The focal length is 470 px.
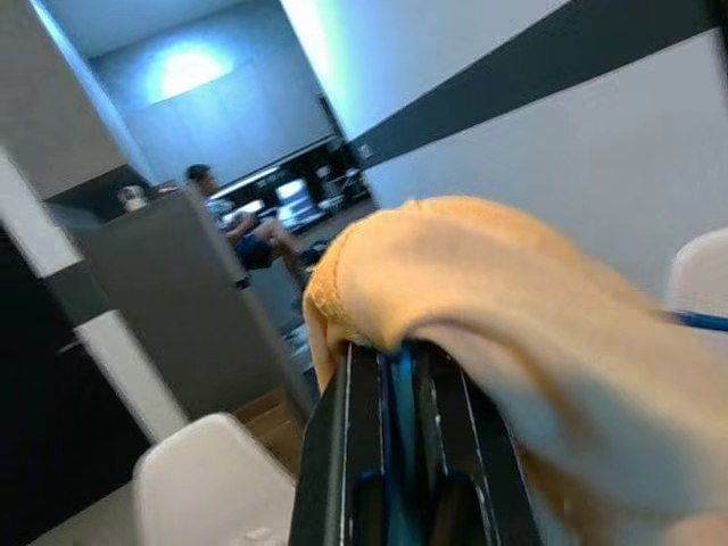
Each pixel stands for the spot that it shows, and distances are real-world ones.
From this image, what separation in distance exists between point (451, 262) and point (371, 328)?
19 millimetres

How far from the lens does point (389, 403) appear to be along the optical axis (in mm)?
83

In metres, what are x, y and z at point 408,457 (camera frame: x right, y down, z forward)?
(0.007, 0.031, 0.076)

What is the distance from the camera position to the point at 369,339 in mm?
86

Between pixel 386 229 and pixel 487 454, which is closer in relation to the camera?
pixel 487 454

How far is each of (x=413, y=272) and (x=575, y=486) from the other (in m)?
0.05

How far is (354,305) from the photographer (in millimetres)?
85

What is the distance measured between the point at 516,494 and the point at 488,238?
45 millimetres

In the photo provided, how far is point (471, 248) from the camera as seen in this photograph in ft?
0.28

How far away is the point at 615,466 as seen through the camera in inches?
2.90

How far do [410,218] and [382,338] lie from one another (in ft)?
0.08

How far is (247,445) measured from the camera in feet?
3.36

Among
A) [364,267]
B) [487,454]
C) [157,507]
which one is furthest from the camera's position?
[157,507]

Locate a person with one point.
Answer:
(233,222)

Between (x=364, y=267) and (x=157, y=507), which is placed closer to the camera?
(x=364, y=267)

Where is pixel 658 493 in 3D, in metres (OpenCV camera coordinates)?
(0.047, 0.036, 0.073)

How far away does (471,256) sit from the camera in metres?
0.09

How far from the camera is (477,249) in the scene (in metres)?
0.09
